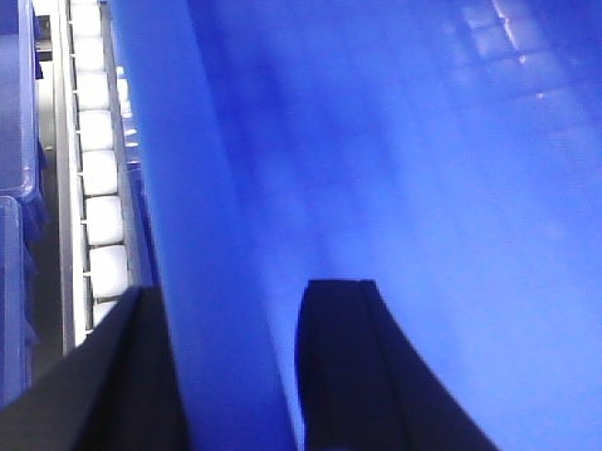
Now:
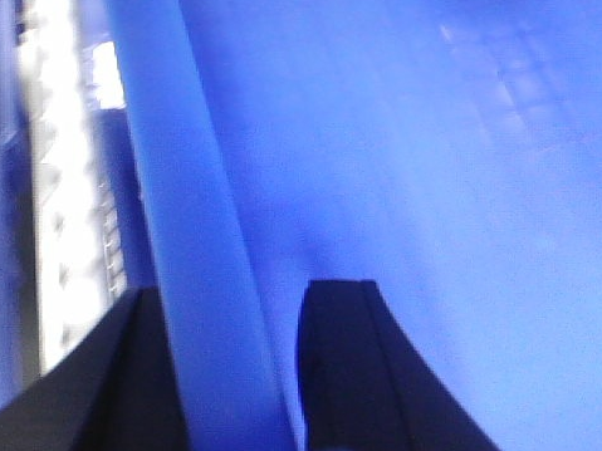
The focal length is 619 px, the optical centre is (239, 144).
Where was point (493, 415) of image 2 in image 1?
[497, 415]
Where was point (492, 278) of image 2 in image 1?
[495, 278]
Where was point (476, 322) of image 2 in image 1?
[480, 322]
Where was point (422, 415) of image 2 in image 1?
on the gripper
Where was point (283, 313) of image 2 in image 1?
[286, 313]
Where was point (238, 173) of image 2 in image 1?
[241, 173]
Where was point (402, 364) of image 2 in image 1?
on the gripper
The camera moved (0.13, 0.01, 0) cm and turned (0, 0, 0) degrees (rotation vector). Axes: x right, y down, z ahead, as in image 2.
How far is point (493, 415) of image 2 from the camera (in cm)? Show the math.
In image 1: (497, 415)
Lens distortion: small
With the camera's turn undone = (497, 415) rotated by (0, 0, 0) degrees = (497, 415)
Shift in x = 497 - 493 = 4 px, too small to triangulate
Depth by eye: about 24.3 cm
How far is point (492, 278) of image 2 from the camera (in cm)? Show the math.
In image 1: (495, 278)
Lens distortion: small
With the camera's turn undone = (495, 278) rotated by (0, 0, 0) degrees = (495, 278)
Shift in x = 495 - 492 = 3 px, too small to triangulate
Depth by eye: about 27.4 cm
